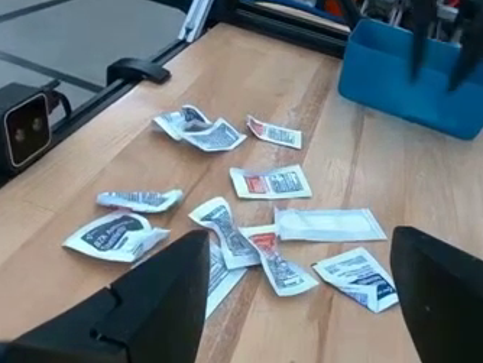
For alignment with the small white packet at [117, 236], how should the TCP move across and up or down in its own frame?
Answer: 10 centimeters left, 9 centimeters down
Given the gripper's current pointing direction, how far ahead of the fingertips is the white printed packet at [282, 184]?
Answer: approx. 26 centimeters
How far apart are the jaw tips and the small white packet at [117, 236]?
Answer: approx. 21 centimeters
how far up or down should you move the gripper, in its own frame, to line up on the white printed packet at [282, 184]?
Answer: 10 centimeters down
